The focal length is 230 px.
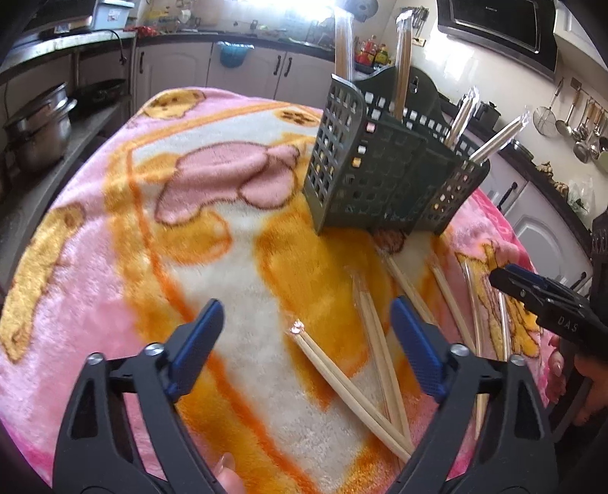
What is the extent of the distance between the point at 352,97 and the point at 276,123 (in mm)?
258

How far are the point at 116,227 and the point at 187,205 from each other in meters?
0.07

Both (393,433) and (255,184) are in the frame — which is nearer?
(393,433)

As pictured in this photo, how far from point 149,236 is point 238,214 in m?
0.08

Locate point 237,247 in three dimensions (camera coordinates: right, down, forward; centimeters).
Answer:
(-4.9, 0.4, 16.9)

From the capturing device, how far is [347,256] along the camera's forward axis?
0.632 ft

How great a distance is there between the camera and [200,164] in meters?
0.23

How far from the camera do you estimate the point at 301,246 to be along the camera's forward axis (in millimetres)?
188

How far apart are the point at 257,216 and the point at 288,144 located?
0.459ft

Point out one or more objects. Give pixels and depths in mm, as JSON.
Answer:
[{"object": "green holder", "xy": [379, 170], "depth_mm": 170}, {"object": "blanket", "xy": [114, 228], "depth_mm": 145}]

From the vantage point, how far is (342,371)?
0.412 feet

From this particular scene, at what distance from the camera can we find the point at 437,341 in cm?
7.2

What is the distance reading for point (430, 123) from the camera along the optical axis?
0.21 m

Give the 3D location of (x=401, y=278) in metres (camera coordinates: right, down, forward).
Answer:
(0.083, 0.031, 0.185)

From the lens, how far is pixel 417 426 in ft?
0.34

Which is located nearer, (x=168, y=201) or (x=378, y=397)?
(x=378, y=397)

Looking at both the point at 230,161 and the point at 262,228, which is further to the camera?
the point at 230,161

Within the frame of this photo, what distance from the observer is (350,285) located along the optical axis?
173mm
